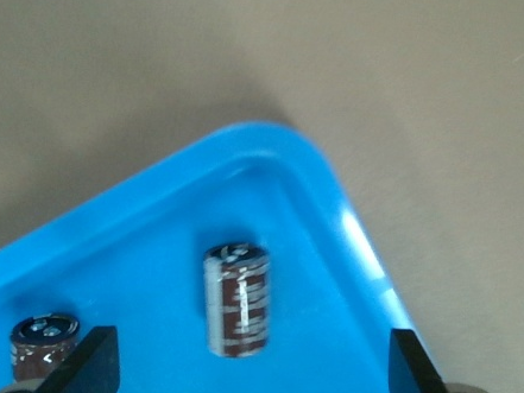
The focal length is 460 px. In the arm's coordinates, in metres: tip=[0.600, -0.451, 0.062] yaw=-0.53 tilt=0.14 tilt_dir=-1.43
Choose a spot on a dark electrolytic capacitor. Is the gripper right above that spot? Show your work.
Dark electrolytic capacitor: at (235, 266)
Going straight down, the gripper lands at: (251, 301)
Error right in the picture ≈ -0.007 m
Error up in the picture ≈ 0.017 m
Picture right, in the arm's axes = (cos(yaw), sin(yaw)) = (cos(-0.53), sin(-0.53)) = (0.863, -0.506)
Picture up, in the arm's axes = (-sin(yaw), cos(yaw)) = (0.506, 0.863)
Move = error right × picture right + error up × picture up = -0.007 × (0.863, -0.506) + 0.017 × (0.506, 0.863) = (0.003, 0.018) m
Target = tip + move = (0.600, -0.451) + (0.003, 0.018) = (0.603, -0.433) m
Distance to move = √(0.003² + 0.018²) = 0.018 m
Lined up (within 0.02 m)? 0.018 < 0.02, so yes
